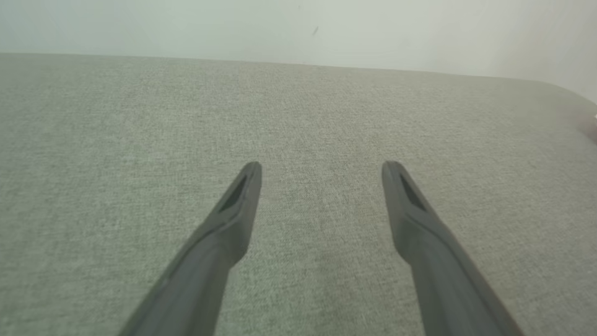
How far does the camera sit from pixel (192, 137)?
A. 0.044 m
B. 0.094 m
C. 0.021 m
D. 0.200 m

D.

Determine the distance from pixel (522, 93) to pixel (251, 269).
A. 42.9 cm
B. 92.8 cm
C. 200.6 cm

A.

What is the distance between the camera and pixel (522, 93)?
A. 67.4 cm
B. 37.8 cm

B.

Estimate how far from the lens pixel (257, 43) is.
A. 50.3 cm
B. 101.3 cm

A.

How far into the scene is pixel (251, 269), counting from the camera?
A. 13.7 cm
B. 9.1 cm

A.

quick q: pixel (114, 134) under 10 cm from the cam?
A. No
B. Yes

A.

